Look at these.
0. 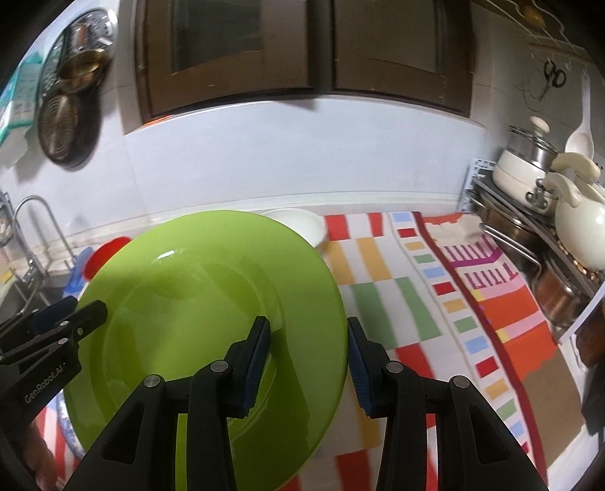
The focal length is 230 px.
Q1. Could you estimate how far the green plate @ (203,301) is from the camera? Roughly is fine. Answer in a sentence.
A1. The green plate @ (203,301) sits 0.14 m from the camera.

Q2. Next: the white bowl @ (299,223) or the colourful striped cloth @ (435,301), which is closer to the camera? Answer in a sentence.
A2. Of the two, the white bowl @ (299,223) and the colourful striped cloth @ (435,301), the one nearest the camera is the colourful striped cloth.

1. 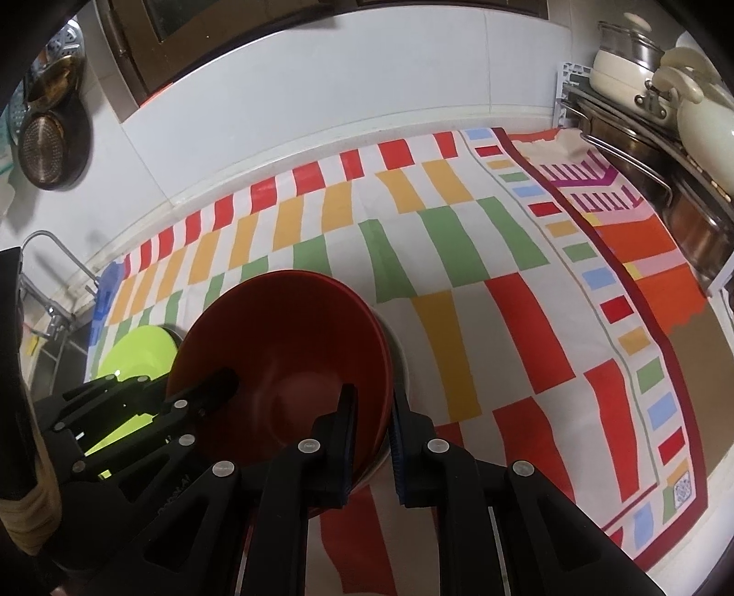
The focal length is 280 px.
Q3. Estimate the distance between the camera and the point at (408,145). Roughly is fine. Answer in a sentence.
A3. The point at (408,145) lies at roughly 0.33 m from the camera.

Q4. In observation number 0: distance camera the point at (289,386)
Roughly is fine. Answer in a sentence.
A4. Looking through the camera, the point at (289,386) is about 0.09 m away.

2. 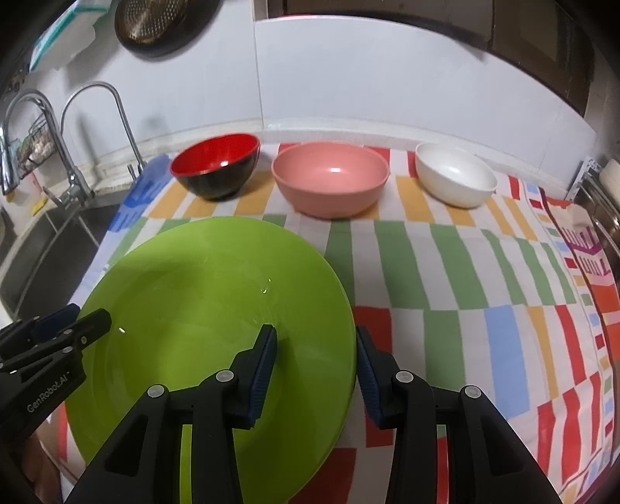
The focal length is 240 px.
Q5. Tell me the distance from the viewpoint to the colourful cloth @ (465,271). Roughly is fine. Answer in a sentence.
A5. The camera's distance to the colourful cloth @ (465,271) comes out to 0.19 m.

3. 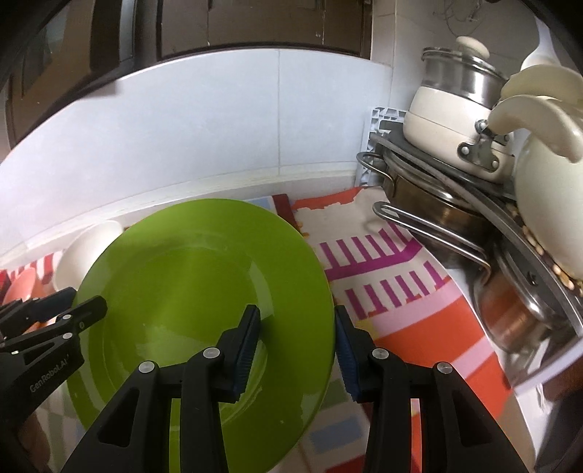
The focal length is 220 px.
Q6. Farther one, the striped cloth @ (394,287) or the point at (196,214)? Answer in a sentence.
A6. Of the striped cloth @ (394,287) and the point at (196,214), the more distant from the viewpoint is the striped cloth @ (394,287).

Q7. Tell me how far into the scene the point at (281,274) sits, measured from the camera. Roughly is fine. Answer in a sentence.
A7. The point at (281,274) has a depth from the camera of 0.12 m.

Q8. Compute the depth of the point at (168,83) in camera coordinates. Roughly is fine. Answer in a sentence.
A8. The point at (168,83) appears at a camera distance of 0.17 m.

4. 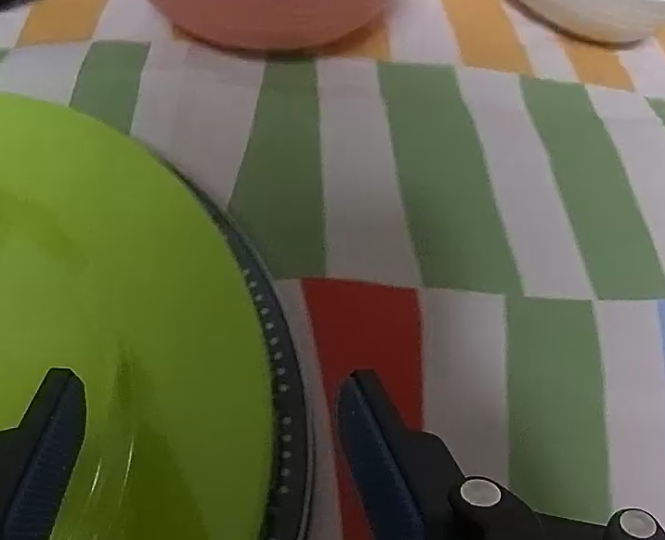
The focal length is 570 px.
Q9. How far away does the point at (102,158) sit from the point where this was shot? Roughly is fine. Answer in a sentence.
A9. The distance from the camera to the point at (102,158) is 0.14 m.

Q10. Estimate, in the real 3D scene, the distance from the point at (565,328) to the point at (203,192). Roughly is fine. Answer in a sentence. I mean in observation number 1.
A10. The distance from the point at (565,328) to the point at (203,192) is 0.49 m.

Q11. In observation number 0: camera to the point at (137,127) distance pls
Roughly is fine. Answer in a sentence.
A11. The point at (137,127) has a depth from the camera of 0.30 m.

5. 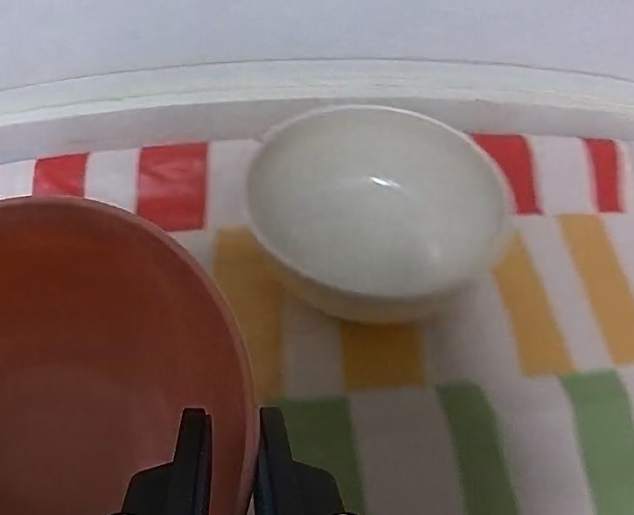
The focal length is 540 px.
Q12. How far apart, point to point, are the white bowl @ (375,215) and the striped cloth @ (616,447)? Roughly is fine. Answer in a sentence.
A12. A string stretched from the white bowl @ (375,215) to the striped cloth @ (616,447) would measure 0.16 m.

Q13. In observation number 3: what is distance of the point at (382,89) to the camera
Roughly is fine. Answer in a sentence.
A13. The camera is separated from the point at (382,89) by 0.25 m.

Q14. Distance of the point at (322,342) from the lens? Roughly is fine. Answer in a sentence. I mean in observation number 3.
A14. The point at (322,342) has a depth from the camera of 0.09 m.

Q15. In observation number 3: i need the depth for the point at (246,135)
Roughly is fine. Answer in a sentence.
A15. Relative to the camera, the point at (246,135) sits at a depth of 0.25 m.

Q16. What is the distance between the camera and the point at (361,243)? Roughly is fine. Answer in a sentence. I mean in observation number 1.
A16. The point at (361,243) appears at a camera distance of 0.26 m.

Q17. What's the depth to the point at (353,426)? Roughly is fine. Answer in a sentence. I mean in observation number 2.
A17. The depth of the point at (353,426) is 0.12 m.

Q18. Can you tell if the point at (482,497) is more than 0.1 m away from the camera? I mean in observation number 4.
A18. No.

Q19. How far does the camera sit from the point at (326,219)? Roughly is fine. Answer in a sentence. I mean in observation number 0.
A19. The camera is separated from the point at (326,219) by 0.40 m.

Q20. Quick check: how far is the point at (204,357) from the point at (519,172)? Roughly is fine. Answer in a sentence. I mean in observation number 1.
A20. The segment joining the point at (204,357) and the point at (519,172) has a length of 0.38 m.

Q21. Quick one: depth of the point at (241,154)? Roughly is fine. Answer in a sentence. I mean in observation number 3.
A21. The point at (241,154) has a depth from the camera of 0.27 m.

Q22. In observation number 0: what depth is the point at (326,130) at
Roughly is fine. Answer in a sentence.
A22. Measured from the camera, the point at (326,130) is 0.33 m away.

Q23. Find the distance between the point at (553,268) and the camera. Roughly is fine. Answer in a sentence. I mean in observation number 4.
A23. The camera sees the point at (553,268) at a depth of 0.18 m.

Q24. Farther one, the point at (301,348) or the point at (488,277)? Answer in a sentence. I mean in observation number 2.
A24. Of the point at (301,348) and the point at (488,277), the one sitting further away is the point at (488,277).

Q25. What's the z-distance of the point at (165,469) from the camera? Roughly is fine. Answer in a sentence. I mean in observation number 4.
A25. As far as I can tell, the point at (165,469) is 0.11 m from the camera.

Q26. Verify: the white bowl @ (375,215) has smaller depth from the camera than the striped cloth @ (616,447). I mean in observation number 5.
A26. No.

